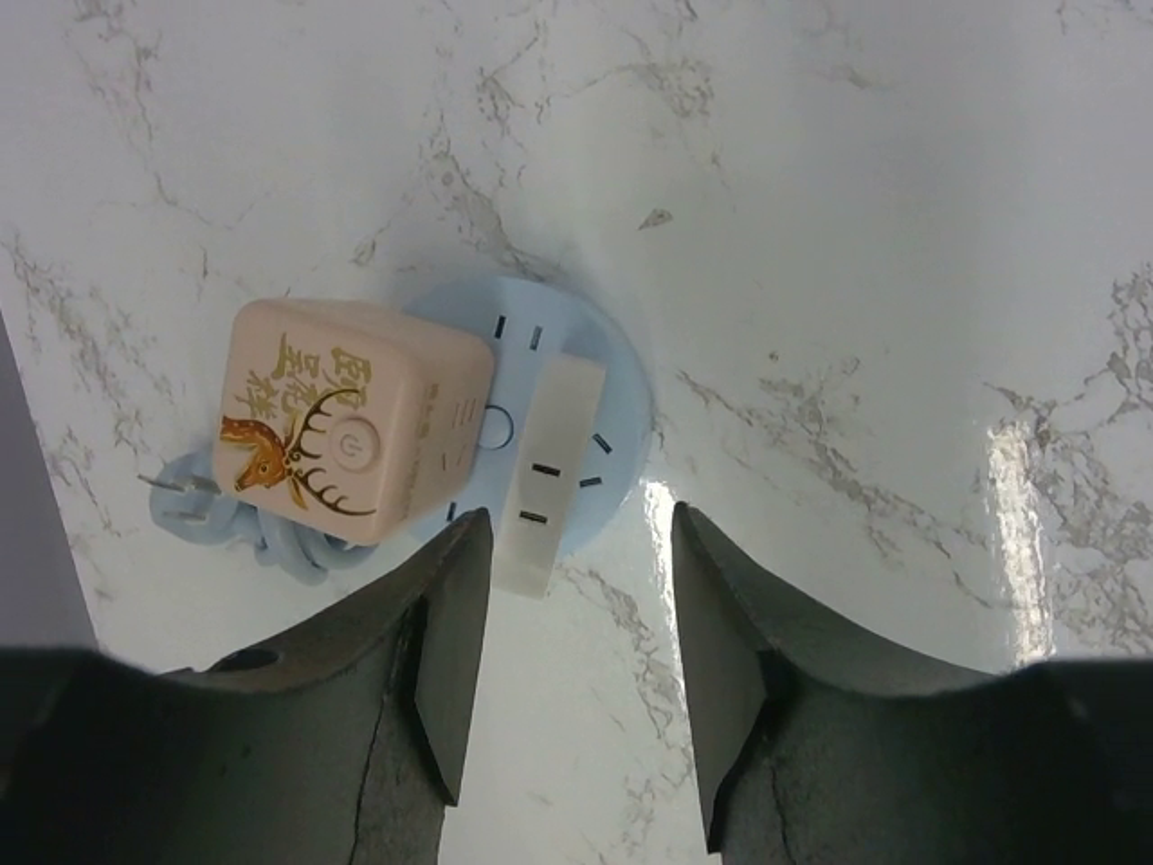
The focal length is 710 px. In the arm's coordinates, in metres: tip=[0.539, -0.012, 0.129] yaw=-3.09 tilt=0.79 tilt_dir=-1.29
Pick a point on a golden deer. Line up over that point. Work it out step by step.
Golden deer: at (278, 458)
Spot straight below the gripper: (652, 452)
Offset right in the image ≈ -0.088 m
Offset up in the image ≈ 0.009 m
Image right, in the arm's axes = (cos(yaw), sin(yaw)) = (cos(-3.09), sin(-3.09)) = (-0.999, -0.052)
Image up, in the arm's axes = (-sin(yaw), cos(yaw)) = (0.052, -0.999)
Move = offset right * image right + offset up * image up = -0.088 * (-0.999, -0.052) + 0.009 * (0.052, -0.999) = (0.088, -0.004) m
Goal = tip + move = (0.539, -0.012) + (0.088, -0.004) = (0.627, -0.016) m
Distance to move = sqrt(0.088^2 + (-0.004)^2) = 0.088 m
Lined up to begin with (within 0.02 m)? 0.088 >= 0.02, so no
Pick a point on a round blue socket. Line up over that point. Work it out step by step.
Round blue socket: at (530, 323)
Spot straight below the gripper: (652, 452)
Offset right in the image ≈ -0.036 m
Offset up in the image ≈ 0.046 m
Image right, in the arm's axes = (cos(yaw), sin(yaw)) = (cos(-3.09), sin(-3.09)) = (-0.999, -0.052)
Image up, in the arm's axes = (-sin(yaw), cos(yaw)) = (0.052, -0.999)
Move = offset right * image right + offset up * image up = -0.036 * (-0.999, -0.052) + 0.046 * (0.052, -0.999) = (0.038, -0.044) m
Goal = tip + move = (0.539, -0.012) + (0.038, -0.044) = (0.577, -0.056) m
Distance to move = sqrt(0.038^2 + (-0.044)^2) = 0.058 m
Lined up to begin with (within 0.02 m)? 0.058 >= 0.02, so no
